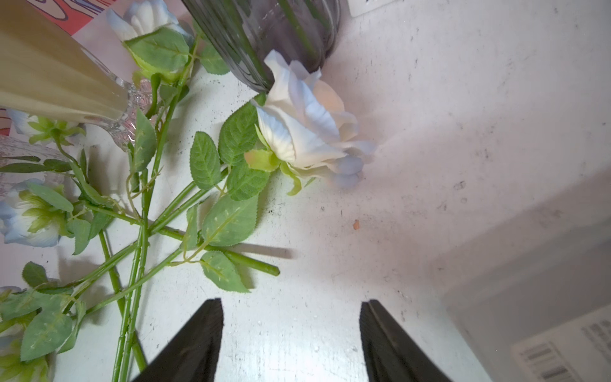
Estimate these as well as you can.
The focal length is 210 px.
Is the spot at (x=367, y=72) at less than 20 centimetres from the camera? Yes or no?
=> Yes
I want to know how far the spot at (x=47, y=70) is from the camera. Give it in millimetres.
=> It's roughly 180 millimetres from the lens.
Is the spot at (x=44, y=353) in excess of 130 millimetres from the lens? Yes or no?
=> Yes
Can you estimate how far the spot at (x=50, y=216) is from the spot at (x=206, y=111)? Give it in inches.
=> Best guess: 10.8 inches.
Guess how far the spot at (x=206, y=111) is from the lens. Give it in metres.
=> Around 0.236 metres.
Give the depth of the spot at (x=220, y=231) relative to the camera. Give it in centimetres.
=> About 17.9 centimetres.
